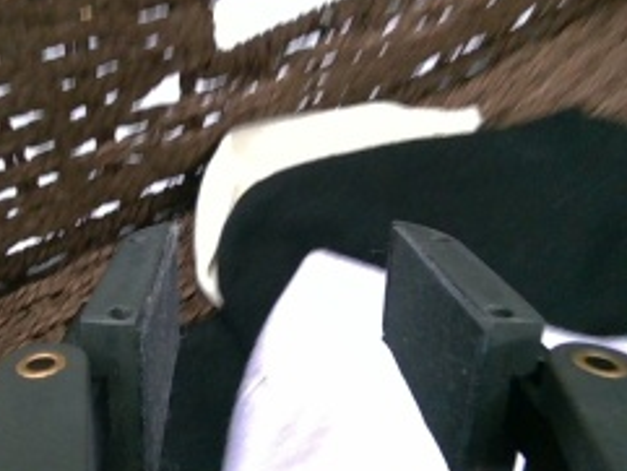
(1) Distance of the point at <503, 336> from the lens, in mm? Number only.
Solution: 74
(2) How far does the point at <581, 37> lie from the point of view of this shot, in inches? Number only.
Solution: 10.7
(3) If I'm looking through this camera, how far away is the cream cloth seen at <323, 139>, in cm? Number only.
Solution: 20.4
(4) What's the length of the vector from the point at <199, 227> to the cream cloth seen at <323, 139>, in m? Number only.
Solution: 0.055
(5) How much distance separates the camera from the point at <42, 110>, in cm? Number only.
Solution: 14.8
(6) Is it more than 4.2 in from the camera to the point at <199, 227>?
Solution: yes
